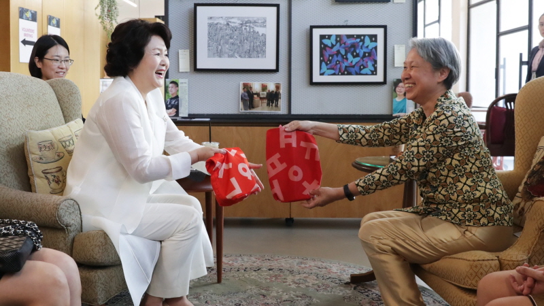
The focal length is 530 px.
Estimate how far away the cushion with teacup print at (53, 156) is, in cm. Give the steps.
Opposite edges: (77, 118), (54, 195)
True span ≈ 34.3 cm
Span in the image = sqrt((77 - 54)^2 + (195 - 118)^2) = 80 px
Distance from the camera = focal length * true span / span in the image = 530 * 34.3 / 80 = 227.2 cm
